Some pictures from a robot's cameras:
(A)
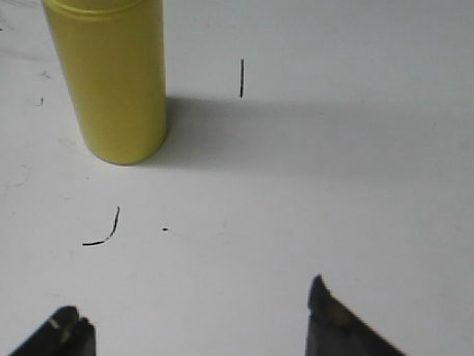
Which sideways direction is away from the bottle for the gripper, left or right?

right

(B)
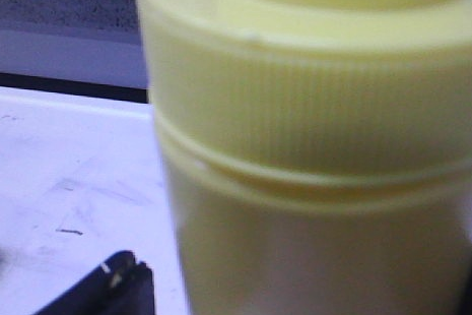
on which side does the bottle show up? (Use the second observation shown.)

right

